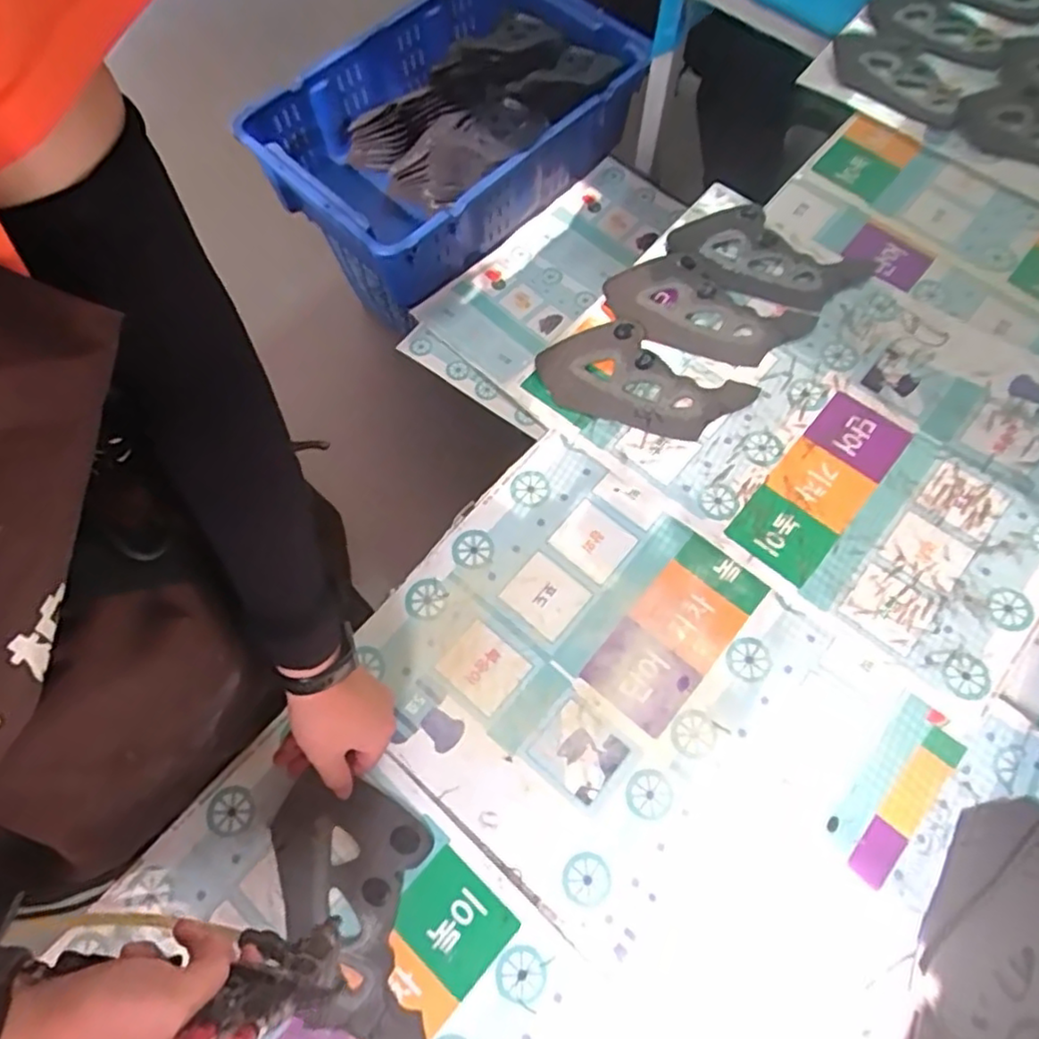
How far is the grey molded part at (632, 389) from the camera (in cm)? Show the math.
Opposite edges: (546, 349), (736, 412)
Physical size ≈ 21.0 cm
Size in the image = √((736 − 546)² + (412 − 349)²) = 200 px
Focal length ≈ 670 px
Depth = focal length × physical size / size in the image = 670 × 21.0 / 200 = 70.3 cm
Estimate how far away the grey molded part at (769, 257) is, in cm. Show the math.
Opposite edges: (665, 243), (875, 270)
Physical size ≈ 24.7 cm
Size in the image = √((875 − 665)² + (270 − 243)²) = 212 px
Depth = focal length × physical size / size in the image = 670 × 24.7 / 212 = 78.1 cm
